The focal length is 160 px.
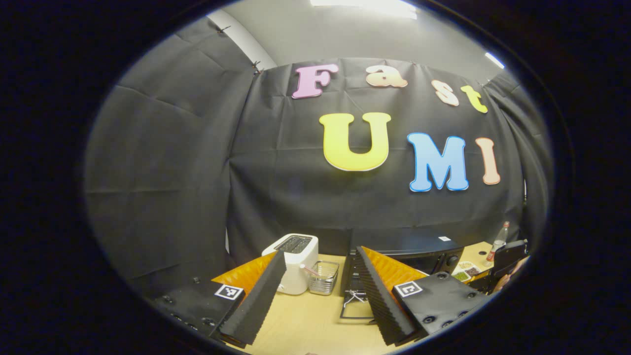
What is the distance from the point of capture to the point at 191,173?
1.742 feet

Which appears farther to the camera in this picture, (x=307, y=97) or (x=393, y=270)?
(x=307, y=97)

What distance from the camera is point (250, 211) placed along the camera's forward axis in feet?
2.473

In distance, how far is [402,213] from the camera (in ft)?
2.062

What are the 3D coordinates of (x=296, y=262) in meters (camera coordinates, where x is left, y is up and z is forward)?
(0.049, -0.239, 0.353)

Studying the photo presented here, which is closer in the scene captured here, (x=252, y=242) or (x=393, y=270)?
(x=393, y=270)

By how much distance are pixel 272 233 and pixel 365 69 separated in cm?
133.6

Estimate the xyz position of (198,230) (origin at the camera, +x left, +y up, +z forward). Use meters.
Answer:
(0.521, -0.257, 0.523)

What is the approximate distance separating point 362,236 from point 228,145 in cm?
81.6

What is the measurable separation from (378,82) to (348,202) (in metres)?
0.850

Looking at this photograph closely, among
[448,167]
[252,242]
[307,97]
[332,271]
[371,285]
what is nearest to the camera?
[371,285]

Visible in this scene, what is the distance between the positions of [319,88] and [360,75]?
311 millimetres

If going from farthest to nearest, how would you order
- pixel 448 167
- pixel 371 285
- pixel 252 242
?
pixel 252 242
pixel 448 167
pixel 371 285

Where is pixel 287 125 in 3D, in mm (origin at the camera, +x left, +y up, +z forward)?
(158, 342, 814)

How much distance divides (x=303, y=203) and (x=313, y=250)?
0.301m

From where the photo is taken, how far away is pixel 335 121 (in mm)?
748

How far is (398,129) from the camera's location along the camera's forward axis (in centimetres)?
67.0

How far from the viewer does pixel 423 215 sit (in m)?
0.600

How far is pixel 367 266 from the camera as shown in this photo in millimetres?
98

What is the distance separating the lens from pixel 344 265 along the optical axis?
1.167ft

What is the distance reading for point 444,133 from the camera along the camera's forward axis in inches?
23.56

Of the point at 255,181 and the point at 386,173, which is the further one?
the point at 255,181

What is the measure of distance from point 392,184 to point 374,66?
0.960m
